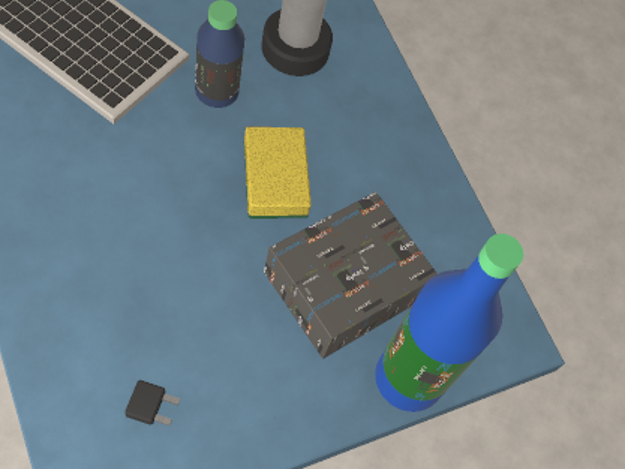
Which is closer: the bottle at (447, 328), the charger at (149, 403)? Should be the bottle.
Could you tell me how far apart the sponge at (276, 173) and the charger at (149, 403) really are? It's about 11.4 inches.
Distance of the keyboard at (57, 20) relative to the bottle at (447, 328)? 24.5 inches or so.
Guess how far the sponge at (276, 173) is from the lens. Looks like 38.7 inches.
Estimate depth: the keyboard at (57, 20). It's roughly 41.6 inches from the lens.
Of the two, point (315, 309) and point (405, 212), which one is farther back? Point (405, 212) is deeper.
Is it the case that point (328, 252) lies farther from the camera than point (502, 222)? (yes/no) No
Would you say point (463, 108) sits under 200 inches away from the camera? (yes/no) Yes
